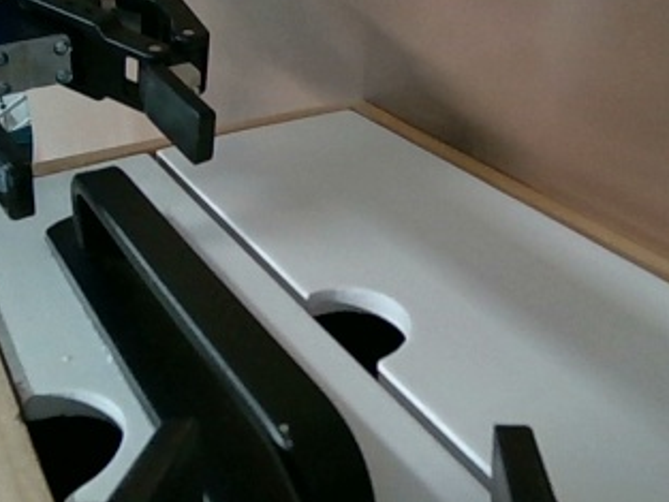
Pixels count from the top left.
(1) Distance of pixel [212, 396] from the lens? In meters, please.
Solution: 0.209
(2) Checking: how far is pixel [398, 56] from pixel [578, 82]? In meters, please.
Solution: 0.113
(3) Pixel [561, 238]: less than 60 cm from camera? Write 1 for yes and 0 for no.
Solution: 1
